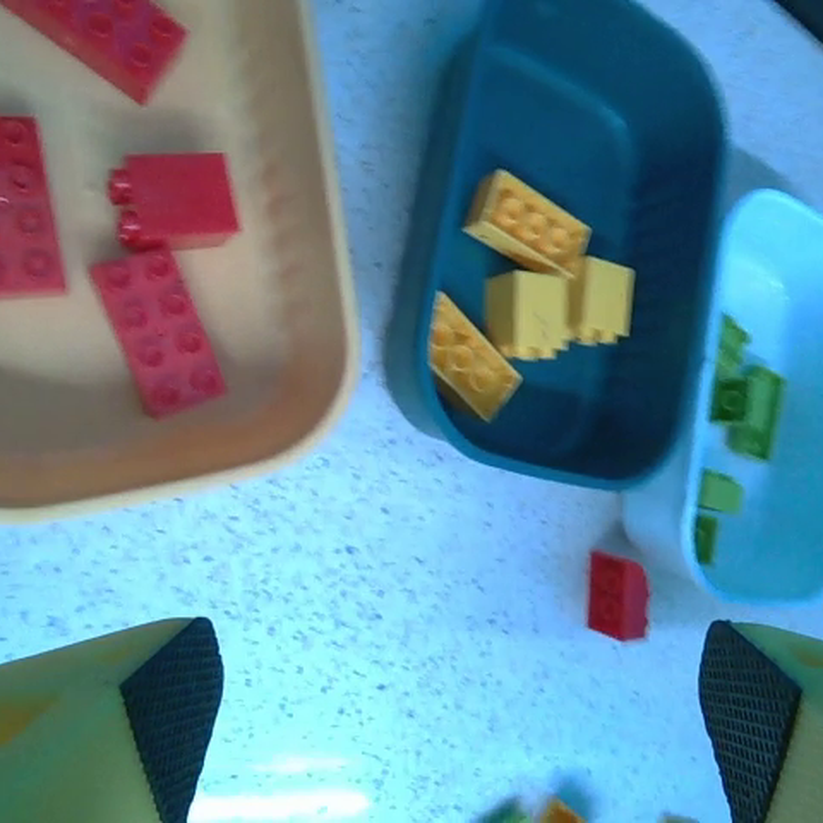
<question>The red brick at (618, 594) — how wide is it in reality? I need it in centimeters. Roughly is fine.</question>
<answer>About 4 cm across.</answer>
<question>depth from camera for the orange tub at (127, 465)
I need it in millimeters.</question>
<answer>Roughly 266 mm.</answer>
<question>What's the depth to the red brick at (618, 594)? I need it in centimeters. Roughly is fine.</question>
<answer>I'd say 39 cm.</answer>
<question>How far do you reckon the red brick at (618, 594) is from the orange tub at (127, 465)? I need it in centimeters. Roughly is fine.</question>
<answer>They're about 27 cm apart.</answer>
